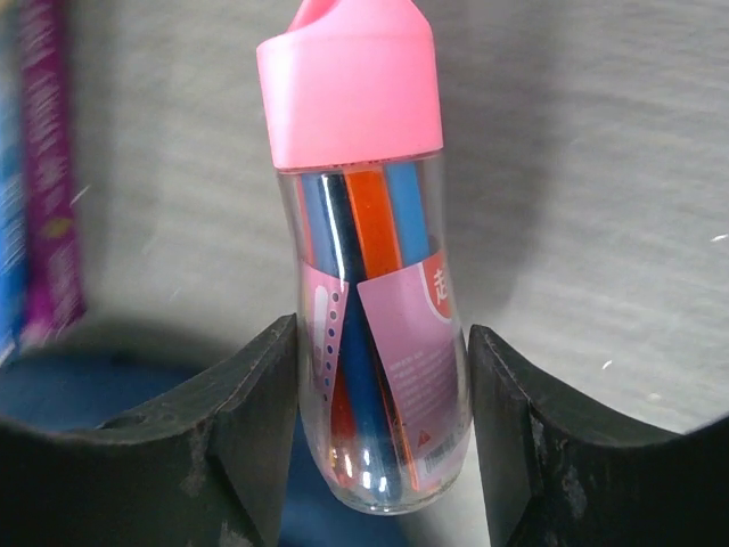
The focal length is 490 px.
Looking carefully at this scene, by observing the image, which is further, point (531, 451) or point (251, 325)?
point (251, 325)

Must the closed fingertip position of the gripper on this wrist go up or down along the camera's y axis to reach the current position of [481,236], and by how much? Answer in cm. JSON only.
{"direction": "up", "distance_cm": 3.0}

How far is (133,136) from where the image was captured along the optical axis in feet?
0.655

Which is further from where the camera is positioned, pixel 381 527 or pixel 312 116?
pixel 381 527

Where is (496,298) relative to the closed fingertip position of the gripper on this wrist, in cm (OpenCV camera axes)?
(4.2, -0.8, 3.0)

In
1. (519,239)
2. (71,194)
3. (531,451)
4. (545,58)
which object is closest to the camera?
(531,451)

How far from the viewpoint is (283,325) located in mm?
136

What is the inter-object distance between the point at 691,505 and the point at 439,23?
0.141 meters

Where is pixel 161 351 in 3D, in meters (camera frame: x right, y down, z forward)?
(-0.101, 0.039, 0.251)

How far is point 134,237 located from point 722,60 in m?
0.224

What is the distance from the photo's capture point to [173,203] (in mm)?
208

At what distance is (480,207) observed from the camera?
0.166 meters

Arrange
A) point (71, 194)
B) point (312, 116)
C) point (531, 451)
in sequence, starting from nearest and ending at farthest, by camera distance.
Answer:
point (531, 451)
point (312, 116)
point (71, 194)

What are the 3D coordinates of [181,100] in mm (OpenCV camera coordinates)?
(-67, -64, 186)

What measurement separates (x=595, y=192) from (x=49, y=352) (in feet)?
0.915

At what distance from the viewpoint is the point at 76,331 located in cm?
26.6

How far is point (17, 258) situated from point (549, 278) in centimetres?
18.9

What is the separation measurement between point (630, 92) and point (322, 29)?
9.0 cm

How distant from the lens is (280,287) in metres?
0.209

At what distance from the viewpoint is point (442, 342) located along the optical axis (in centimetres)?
13.0

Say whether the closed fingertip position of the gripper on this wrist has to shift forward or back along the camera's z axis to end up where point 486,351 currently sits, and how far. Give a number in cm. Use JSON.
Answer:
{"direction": "back", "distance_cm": 3.0}

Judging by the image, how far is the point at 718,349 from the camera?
160 mm

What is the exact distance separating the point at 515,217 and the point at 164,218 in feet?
0.472

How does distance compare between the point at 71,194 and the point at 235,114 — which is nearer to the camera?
the point at 235,114

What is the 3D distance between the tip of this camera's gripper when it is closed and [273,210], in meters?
0.073

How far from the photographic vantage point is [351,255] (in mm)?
120

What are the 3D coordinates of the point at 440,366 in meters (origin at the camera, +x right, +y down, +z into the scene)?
(0.020, 0.025, 0.131)
